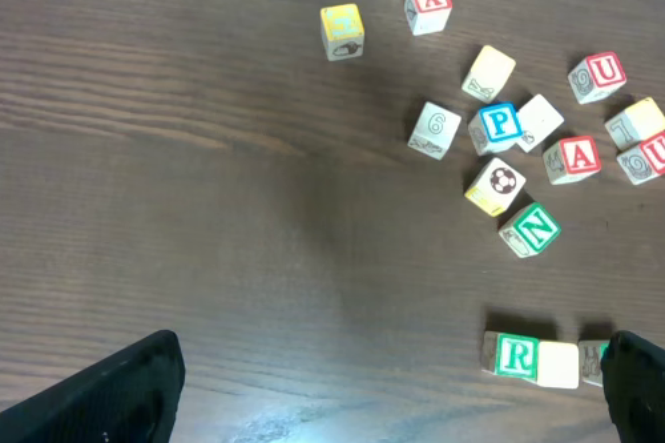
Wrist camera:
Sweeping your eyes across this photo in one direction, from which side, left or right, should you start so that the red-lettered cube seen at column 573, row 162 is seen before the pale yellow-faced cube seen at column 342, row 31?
right

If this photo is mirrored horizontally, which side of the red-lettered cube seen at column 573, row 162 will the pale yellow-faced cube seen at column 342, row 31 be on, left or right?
right

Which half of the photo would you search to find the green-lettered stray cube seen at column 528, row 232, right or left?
right

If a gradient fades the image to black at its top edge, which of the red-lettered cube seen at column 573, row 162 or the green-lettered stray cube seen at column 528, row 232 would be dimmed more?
the red-lettered cube

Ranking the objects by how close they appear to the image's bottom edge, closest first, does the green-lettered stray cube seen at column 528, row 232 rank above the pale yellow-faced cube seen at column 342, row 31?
yes

